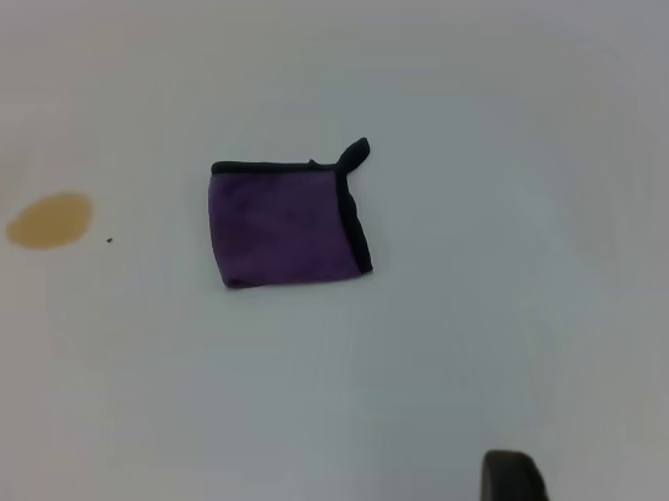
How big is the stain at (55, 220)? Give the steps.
Actual span ≈ 6.6 cm
Edges: (6, 233), (92, 211)
Apparent span = √((92 − 6)² + (233 − 211)²) = 89 px
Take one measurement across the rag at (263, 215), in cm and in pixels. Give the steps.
Actual span ≈ 11.4 cm
Edges: (210, 220), (356, 209)
Apparent span = √((356 − 210)² + (220 − 209)²) = 146 px
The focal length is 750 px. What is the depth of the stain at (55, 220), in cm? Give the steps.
Depth = focal length × actual span / apparent span = 750 × 6.6 / 89 = 55.6 cm
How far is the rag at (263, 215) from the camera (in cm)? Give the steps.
Depth = focal length × actual span / apparent span = 750 × 11.4 / 146 = 58.6 cm
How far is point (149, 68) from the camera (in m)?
0.69
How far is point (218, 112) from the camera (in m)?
0.66
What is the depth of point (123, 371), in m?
0.52
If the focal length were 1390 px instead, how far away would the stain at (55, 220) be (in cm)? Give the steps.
Depth = focal length × actual span / apparent span = 1390 × 6.6 / 89 = 103.1 cm
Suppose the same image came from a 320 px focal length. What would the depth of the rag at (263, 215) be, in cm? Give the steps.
Depth = focal length × actual span / apparent span = 320 × 11.4 / 146 = 25.0 cm
